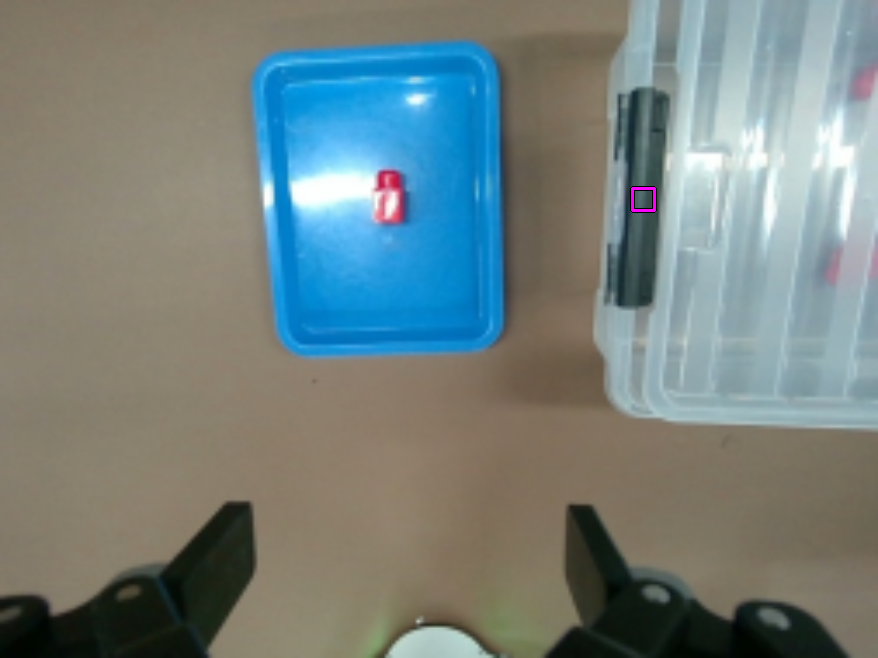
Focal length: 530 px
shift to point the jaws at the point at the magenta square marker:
right: 0.175 m / up: 0.150 m
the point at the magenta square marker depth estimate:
0.439 m
